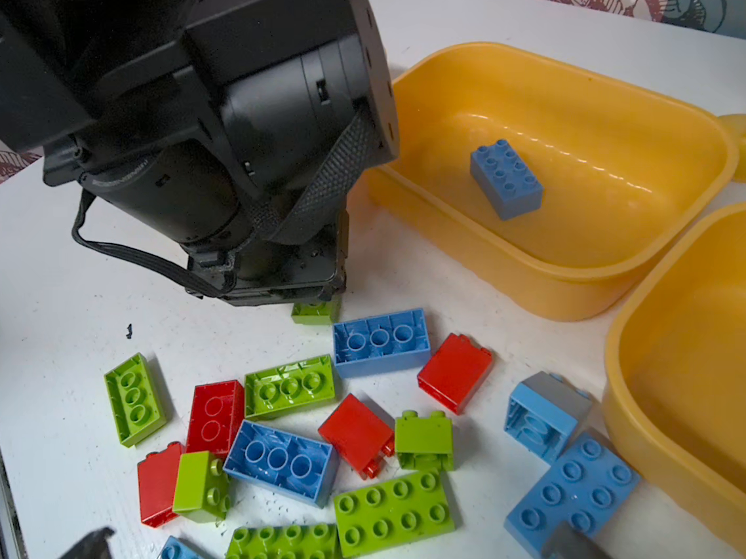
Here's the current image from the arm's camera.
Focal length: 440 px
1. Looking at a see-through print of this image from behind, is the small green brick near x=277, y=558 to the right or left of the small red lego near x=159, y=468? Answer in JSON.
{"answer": "left"}
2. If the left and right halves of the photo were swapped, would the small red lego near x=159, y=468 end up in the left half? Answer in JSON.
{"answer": "no"}
